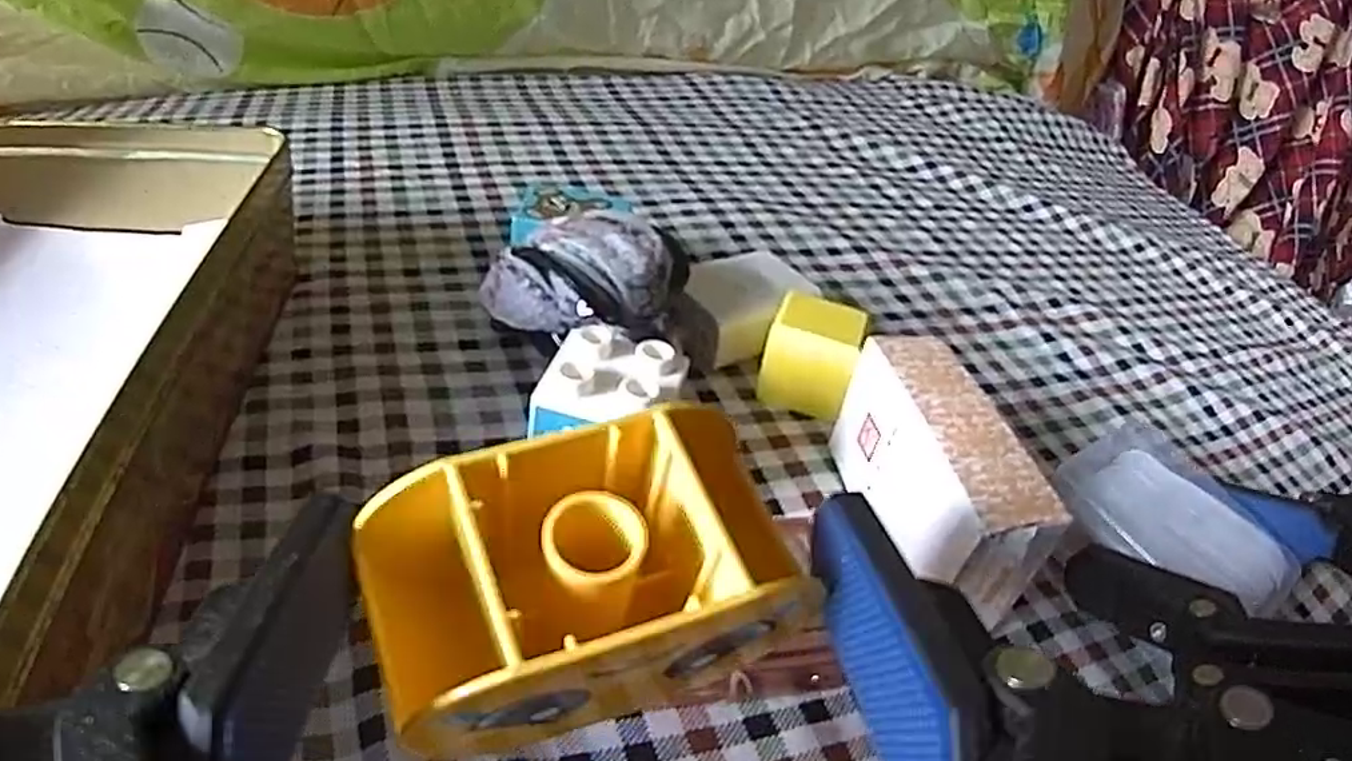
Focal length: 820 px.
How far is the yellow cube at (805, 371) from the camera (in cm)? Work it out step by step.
Real span ≈ 3.6 cm
Endpoints: (794, 410), (828, 300)
Span in the image = √((828 - 794)² + (410 - 300)²) = 115 px
Depth = focal length · real span / span in the image = 820 · 3.6 / 115 = 25.7 cm
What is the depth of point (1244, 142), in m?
0.639
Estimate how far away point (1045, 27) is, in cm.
59.3
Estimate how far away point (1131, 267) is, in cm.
37.5
